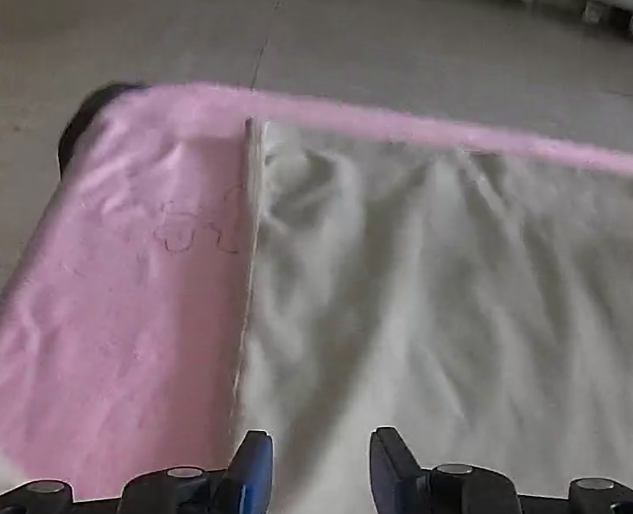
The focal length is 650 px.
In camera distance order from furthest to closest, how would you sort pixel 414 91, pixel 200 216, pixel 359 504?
pixel 414 91, pixel 200 216, pixel 359 504

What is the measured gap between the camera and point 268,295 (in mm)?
352

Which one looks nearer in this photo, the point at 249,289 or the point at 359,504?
the point at 359,504

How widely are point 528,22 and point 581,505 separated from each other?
7.506ft

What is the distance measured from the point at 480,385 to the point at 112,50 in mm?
1404

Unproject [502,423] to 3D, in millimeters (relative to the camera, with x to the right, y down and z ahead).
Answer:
(93, 83, 306)

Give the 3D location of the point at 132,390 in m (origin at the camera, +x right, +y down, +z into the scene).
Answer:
(-0.087, 0.063, 0.292)

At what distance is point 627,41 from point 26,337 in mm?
2442

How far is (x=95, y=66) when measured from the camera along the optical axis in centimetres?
138.9

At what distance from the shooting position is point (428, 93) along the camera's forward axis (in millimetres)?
1504

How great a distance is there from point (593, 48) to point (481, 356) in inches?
80.91

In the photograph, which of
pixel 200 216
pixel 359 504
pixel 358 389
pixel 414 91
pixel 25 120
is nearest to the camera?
pixel 359 504

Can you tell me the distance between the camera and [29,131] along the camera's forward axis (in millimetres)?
1167

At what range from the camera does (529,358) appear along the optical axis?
343mm

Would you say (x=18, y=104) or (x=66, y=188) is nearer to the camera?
(x=66, y=188)

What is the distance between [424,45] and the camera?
1735mm

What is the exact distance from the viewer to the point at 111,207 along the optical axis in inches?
15.42

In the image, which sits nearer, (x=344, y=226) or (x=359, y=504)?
(x=359, y=504)

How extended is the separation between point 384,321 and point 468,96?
1299 mm

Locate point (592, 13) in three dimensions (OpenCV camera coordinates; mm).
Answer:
(1053, -947, 2188)

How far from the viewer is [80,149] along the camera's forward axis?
43.9 centimetres

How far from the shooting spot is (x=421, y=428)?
0.979 ft

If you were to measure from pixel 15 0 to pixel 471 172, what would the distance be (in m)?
1.717
